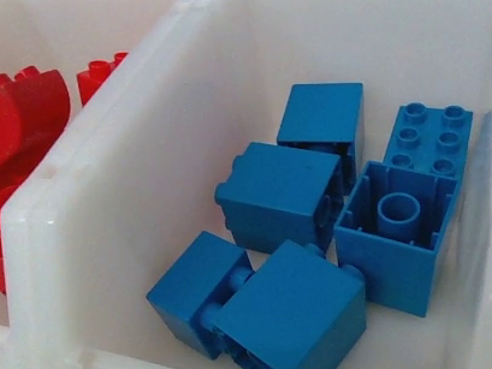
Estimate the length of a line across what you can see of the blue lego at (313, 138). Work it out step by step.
True size ~ 3.4 cm
Edges: (277, 138), (361, 138)
Size in pixels = 361 - 277 = 84 px
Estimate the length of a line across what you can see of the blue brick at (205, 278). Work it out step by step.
True size ~ 3.8 cm
Edges: (177, 337), (225, 240)
Size in pixels = sqrt((225 - 177)**2 + (337 - 240)**2) = 108 px
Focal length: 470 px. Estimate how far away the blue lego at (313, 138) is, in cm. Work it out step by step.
Distance from the camera = focal length * true size / size in pixels = 470 * 3.4 / 84 = 19.0 cm
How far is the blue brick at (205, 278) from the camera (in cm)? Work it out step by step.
Distance from the camera = focal length * true size / size in pixels = 470 * 3.8 / 108 = 16.5 cm
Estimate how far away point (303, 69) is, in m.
0.21
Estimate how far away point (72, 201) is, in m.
0.12
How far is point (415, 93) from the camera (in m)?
0.20
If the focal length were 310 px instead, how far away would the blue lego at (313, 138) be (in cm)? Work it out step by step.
Distance from the camera = focal length * true size / size in pixels = 310 * 3.4 / 84 = 12.5 cm
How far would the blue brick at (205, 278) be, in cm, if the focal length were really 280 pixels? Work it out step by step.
Distance from the camera = focal length * true size / size in pixels = 280 * 3.8 / 108 = 9.9 cm
